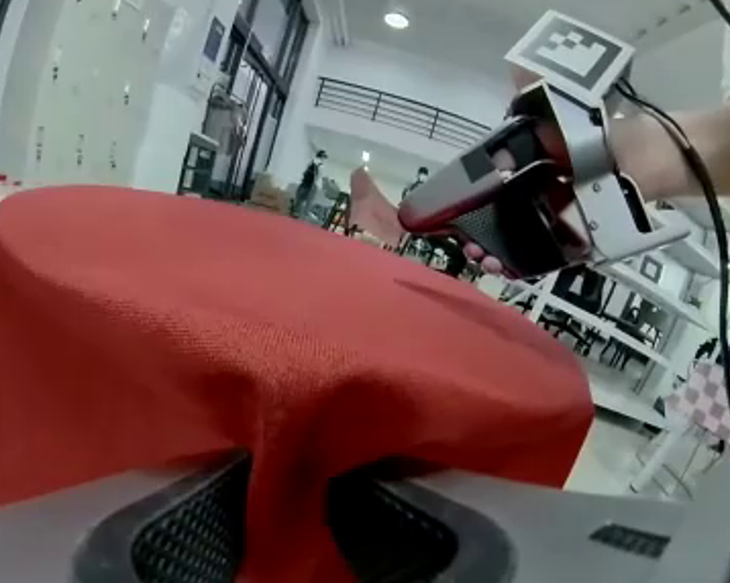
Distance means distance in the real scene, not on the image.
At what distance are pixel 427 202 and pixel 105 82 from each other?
205.8 centimetres

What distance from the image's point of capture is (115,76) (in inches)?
46.44

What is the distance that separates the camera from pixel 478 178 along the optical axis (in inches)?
7.64

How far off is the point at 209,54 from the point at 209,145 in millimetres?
1057

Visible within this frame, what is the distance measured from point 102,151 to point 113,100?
322 mm

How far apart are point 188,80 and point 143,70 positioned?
117.1 cm

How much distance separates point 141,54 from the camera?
1.297 metres

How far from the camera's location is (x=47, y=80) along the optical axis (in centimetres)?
78.5

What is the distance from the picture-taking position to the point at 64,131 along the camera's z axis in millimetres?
993

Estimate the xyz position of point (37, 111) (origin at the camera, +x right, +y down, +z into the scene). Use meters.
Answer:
(-1.470, -0.913, 0.798)

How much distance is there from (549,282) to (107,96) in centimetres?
276.3

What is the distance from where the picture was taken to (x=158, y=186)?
1.928 metres

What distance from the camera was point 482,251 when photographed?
0.234m

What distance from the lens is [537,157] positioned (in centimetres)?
18.3

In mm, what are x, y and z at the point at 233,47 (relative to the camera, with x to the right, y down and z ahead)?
(-1560, -3331, 3232)

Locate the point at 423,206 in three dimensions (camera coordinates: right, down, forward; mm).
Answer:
(42, -59, 218)

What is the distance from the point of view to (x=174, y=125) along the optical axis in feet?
6.134
